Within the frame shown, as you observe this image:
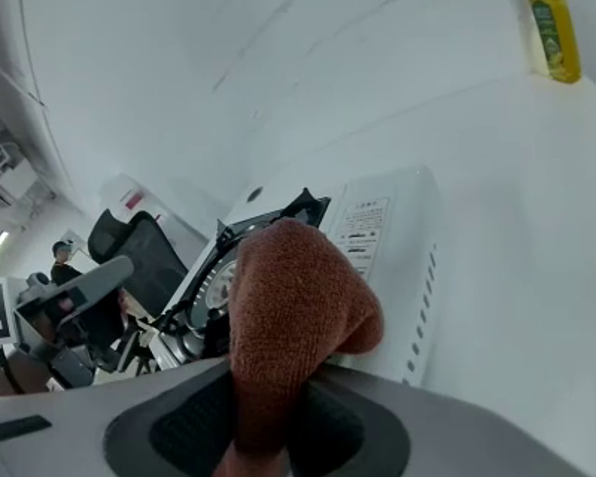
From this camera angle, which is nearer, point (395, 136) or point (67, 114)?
point (395, 136)

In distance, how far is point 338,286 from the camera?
9.4cm

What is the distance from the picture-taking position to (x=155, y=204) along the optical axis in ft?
4.42

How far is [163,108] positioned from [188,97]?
0.505 ft

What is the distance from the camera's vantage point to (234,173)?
0.82 m

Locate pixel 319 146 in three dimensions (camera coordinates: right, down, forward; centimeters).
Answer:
(6.2, -24.6, 59.0)

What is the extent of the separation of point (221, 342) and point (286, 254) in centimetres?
14.6

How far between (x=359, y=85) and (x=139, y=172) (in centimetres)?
127.7

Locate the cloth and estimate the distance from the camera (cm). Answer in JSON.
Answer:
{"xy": [289, 307], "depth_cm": 8.4}

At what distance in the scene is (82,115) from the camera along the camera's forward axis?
832mm

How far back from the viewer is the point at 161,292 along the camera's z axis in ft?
3.41

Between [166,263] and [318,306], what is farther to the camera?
[166,263]

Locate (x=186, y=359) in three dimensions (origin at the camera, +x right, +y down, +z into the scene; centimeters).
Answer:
(-11.8, 13.4, 20.7)

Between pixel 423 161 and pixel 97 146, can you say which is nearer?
pixel 423 161

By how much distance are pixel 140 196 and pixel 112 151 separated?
35.3 centimetres

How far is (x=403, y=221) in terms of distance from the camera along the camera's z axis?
16.0 cm

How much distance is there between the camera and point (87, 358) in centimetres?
15.4

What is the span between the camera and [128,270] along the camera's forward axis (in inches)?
7.61
